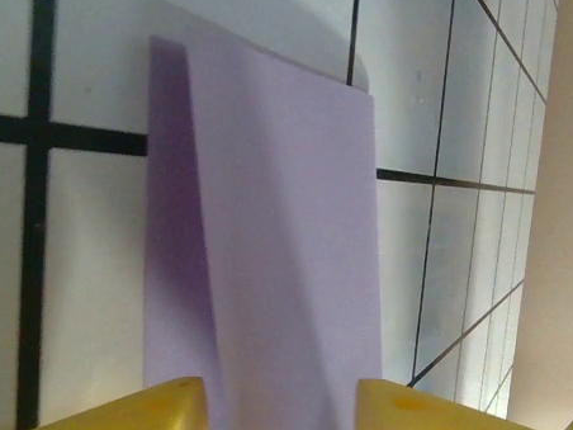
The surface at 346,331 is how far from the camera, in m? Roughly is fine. Approximately 0.17 m.
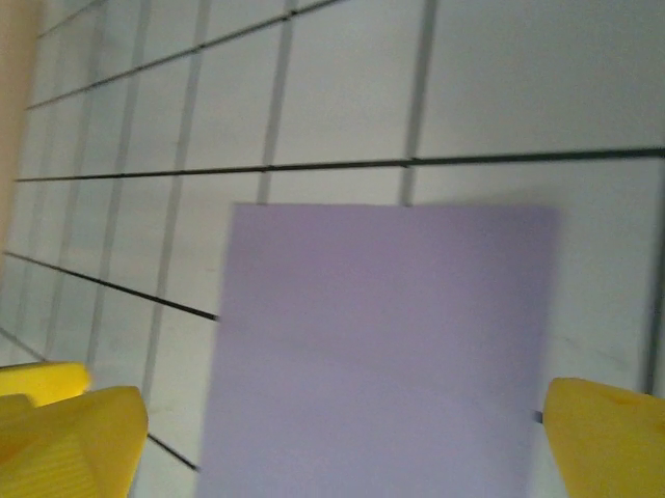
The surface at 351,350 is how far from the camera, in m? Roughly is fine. Approximately 0.21 m.
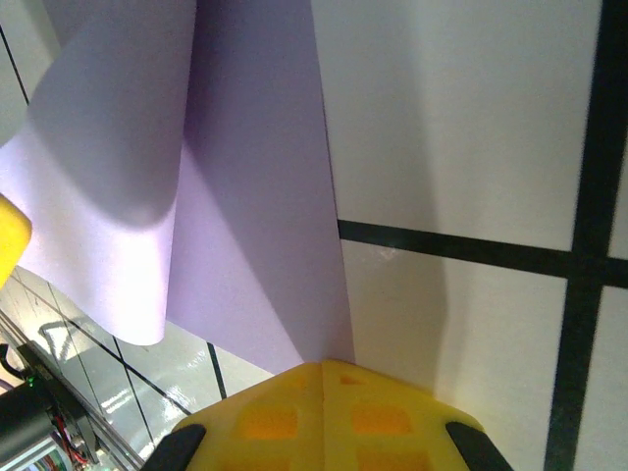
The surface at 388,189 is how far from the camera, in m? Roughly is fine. Approximately 0.06 m.
